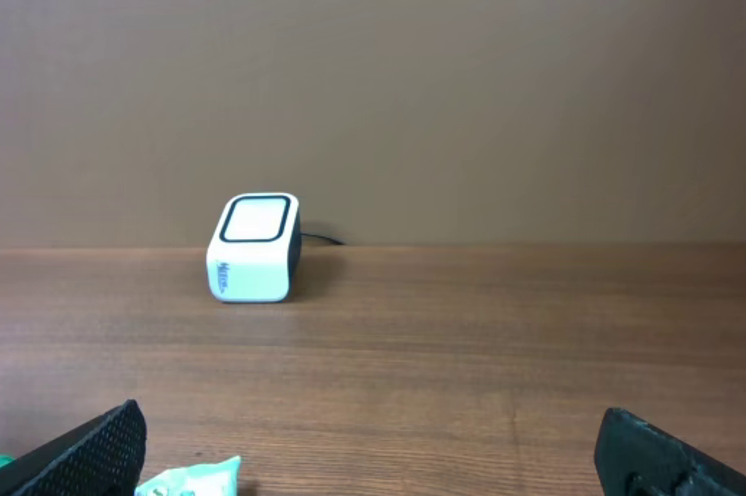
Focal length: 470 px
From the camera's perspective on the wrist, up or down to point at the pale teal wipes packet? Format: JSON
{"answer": "down"}
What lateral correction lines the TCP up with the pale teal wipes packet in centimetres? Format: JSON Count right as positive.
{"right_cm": -10.5}
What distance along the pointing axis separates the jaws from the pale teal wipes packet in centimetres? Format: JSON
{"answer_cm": 11.7}
